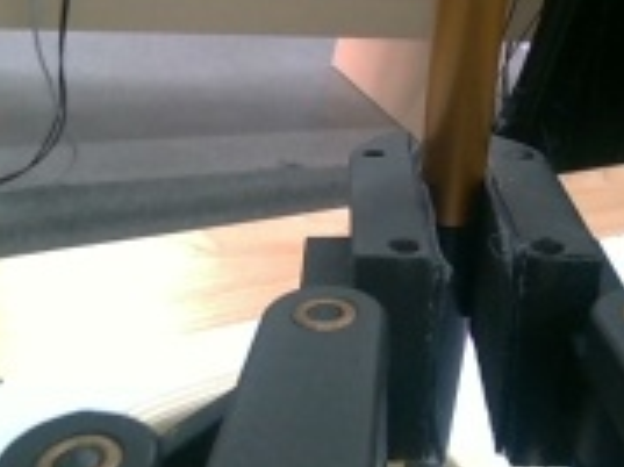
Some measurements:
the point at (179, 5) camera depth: 5 ft
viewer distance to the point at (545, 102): 5 ft
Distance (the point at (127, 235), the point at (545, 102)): 3 ft
